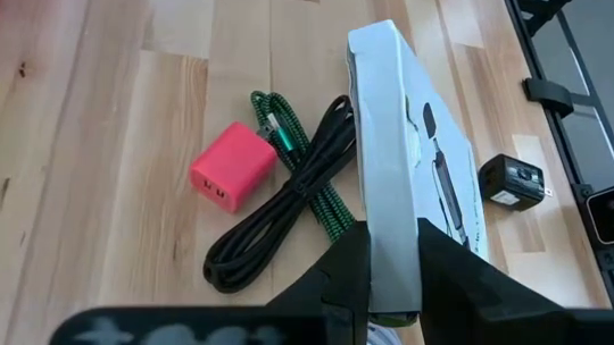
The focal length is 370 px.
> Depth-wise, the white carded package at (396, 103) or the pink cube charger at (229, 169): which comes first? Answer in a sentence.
Comparing the white carded package at (396, 103) with the pink cube charger at (229, 169), the nearer to the camera is the white carded package.
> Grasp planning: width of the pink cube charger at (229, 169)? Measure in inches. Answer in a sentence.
A gripper closing on the pink cube charger at (229, 169) needs an opening of about 1.3 in.
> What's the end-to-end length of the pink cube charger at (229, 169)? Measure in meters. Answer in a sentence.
The overall length of the pink cube charger at (229, 169) works out to 0.046 m.
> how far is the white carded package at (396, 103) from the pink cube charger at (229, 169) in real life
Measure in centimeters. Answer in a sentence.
The distance separating the pink cube charger at (229, 169) and the white carded package at (396, 103) is roughly 13.0 cm.
